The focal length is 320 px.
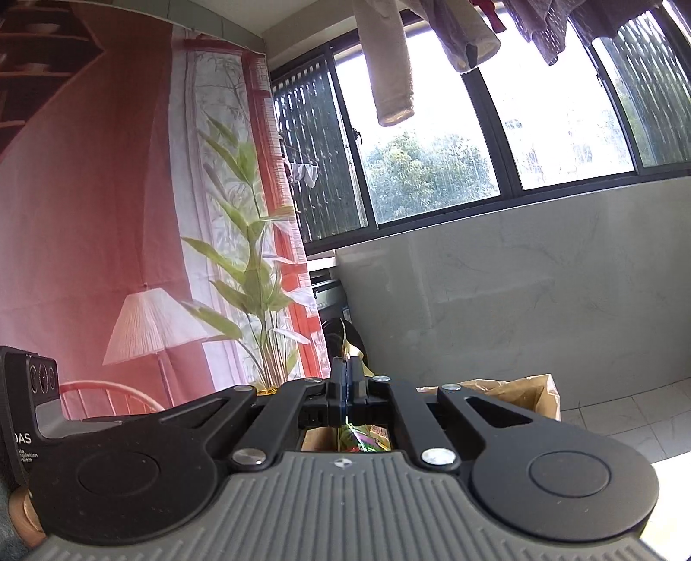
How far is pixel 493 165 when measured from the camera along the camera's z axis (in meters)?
1.355

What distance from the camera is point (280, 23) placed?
1577mm

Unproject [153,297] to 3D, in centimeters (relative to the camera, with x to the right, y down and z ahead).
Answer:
(-36.6, 2.3, 54.5)

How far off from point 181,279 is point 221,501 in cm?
64.2

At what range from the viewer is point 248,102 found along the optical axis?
2.701ft

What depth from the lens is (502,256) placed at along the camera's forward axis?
4.164 feet

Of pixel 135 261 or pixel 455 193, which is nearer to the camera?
pixel 135 261

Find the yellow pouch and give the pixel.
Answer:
(347, 348)

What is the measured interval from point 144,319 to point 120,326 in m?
0.054

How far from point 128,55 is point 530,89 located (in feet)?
5.432

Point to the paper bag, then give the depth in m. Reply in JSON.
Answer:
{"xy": [527, 390], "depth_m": 0.291}

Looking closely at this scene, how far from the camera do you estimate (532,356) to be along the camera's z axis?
1263 mm

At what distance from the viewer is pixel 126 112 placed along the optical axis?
1.673 ft

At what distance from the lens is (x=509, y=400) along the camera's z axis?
30.4cm

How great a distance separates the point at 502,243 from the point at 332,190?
3.255 feet

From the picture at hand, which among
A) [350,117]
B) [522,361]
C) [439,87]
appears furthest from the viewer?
[350,117]

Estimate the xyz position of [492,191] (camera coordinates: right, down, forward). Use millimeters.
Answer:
(714, -449, 1387)

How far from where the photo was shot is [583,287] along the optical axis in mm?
1112

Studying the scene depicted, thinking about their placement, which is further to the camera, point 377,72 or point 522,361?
point 522,361
